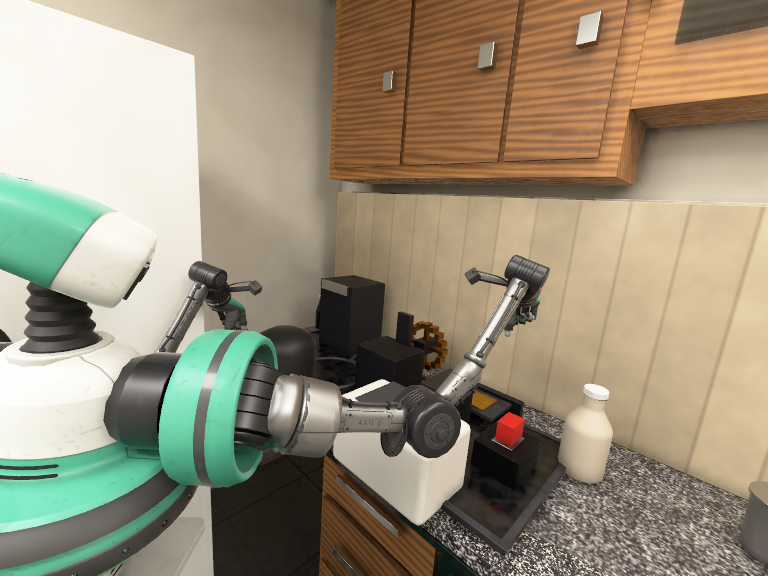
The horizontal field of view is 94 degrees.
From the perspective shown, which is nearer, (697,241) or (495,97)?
(697,241)

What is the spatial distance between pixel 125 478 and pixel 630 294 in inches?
47.16

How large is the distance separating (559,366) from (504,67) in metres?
0.986

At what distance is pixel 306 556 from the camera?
1608mm

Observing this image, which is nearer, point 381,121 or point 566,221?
point 566,221

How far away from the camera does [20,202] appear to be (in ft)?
1.082

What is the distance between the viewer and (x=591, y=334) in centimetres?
110.9

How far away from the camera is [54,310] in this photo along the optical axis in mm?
415

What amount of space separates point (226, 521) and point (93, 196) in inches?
66.78

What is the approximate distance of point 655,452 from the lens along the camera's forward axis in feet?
3.363

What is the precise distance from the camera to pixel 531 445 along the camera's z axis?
0.909m

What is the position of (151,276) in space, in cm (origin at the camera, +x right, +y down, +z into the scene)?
(-53.3, -2.6, 81.8)

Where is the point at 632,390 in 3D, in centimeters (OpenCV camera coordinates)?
(73.0, 30.1, 104.9)

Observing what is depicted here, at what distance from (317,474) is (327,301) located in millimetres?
1152

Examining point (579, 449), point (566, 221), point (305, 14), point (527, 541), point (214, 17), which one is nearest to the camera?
point (527, 541)

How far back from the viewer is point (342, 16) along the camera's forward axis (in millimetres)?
1624

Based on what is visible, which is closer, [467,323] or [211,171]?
[467,323]

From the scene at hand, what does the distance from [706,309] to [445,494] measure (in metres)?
0.810

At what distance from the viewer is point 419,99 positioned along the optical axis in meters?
1.378

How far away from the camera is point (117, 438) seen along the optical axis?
42.2 centimetres

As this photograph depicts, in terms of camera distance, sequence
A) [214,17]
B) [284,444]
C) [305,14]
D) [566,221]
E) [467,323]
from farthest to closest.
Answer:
[305,14], [214,17], [467,323], [566,221], [284,444]

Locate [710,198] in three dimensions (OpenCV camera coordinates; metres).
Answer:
(0.947, -0.260, 1.035)

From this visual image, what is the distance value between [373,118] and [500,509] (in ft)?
4.856
